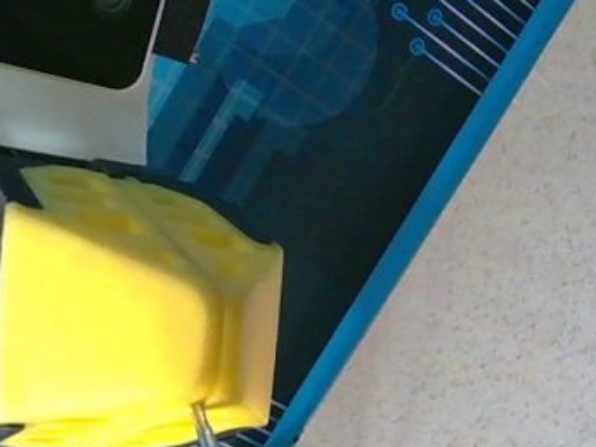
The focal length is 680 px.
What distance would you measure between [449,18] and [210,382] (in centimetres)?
76.9

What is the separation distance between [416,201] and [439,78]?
0.460 ft

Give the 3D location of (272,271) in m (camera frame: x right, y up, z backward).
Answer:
(-0.004, -0.008, -0.111)

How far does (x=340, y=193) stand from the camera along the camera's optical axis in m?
0.786

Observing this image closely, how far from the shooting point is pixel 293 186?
768 mm

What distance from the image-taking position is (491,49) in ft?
2.675

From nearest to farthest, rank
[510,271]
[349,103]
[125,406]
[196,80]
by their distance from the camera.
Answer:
[125,406]
[510,271]
[196,80]
[349,103]

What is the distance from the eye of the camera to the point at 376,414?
627mm

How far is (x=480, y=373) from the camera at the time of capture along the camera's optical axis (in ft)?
1.783

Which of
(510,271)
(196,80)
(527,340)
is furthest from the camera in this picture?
(196,80)

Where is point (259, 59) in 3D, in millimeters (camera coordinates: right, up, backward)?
(-43, 173, -738)

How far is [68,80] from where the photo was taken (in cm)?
15.8

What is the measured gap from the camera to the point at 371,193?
798 millimetres

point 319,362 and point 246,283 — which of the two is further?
point 319,362

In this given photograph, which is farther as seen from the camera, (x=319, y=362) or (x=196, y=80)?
(x=319, y=362)

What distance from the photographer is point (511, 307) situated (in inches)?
21.91

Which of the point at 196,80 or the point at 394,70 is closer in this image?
the point at 196,80

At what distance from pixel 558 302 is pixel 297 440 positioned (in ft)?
1.172

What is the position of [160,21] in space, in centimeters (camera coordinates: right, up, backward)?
(-3.3, 4.8, -16.5)

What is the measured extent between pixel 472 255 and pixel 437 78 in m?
0.250

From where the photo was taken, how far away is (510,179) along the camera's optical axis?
2.165 ft

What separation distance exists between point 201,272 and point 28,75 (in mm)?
87

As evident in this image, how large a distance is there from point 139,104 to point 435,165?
2.227 ft
